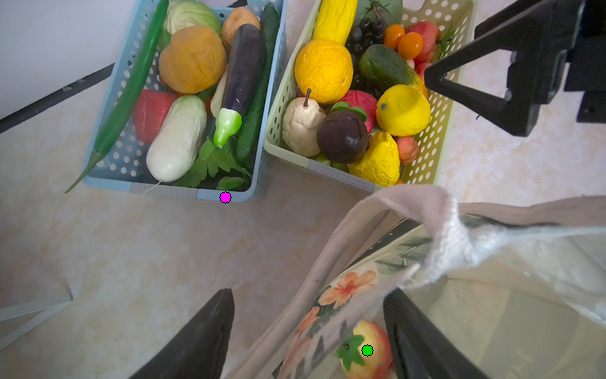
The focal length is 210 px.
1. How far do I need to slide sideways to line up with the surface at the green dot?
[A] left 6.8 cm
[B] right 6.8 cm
[B] right 6.8 cm
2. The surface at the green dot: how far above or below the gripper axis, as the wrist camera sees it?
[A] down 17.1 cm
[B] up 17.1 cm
[A] down 17.1 cm
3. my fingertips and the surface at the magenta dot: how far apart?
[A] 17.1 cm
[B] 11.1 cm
[A] 17.1 cm
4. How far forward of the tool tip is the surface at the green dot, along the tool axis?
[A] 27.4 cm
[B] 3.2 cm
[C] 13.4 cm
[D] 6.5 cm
[D] 6.5 cm
